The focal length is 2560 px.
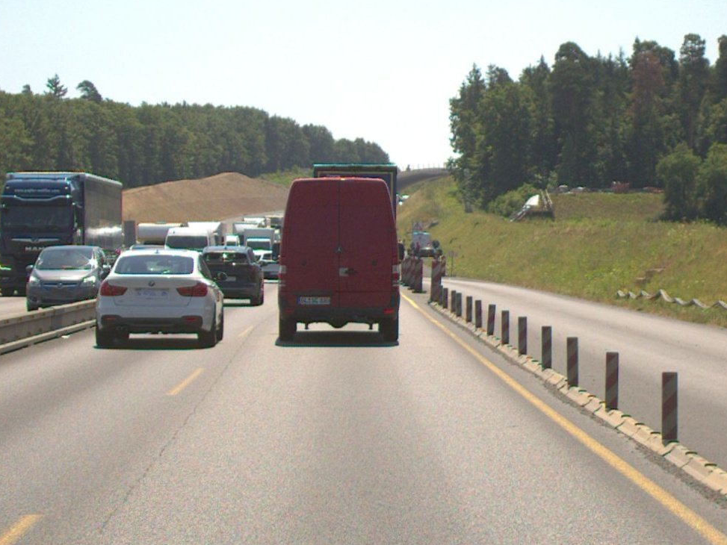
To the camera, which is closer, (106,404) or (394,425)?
(394,425)

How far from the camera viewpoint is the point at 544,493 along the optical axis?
1597 centimetres

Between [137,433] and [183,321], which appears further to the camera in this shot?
[183,321]

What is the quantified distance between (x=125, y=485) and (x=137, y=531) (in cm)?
260

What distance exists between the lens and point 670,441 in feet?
65.2

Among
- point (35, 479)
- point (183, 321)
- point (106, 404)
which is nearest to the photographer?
point (35, 479)

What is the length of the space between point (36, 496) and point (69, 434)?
16.5 ft

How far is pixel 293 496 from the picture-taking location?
51.4ft

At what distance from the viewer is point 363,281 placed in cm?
4000

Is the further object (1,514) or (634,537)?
(1,514)

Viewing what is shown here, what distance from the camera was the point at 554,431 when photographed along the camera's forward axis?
842 inches

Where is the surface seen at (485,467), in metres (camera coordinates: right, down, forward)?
(0.85, 1.35, 17.87)

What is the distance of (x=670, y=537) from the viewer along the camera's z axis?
44.3 feet

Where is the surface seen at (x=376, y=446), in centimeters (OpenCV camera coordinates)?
(10, 133, 1972)

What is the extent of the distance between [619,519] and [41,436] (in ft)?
23.8

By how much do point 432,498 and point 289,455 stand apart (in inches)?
139

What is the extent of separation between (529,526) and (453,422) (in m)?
8.29

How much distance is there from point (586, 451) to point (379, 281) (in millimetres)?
20717

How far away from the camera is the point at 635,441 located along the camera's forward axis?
20.2 m

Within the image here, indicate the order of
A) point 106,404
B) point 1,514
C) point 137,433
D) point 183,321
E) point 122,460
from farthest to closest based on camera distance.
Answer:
point 183,321 > point 106,404 > point 137,433 > point 122,460 > point 1,514

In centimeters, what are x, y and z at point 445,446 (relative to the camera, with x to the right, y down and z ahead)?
(63, 134, 1970)

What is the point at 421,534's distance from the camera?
13.7 m

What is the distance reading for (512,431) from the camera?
69.3 feet
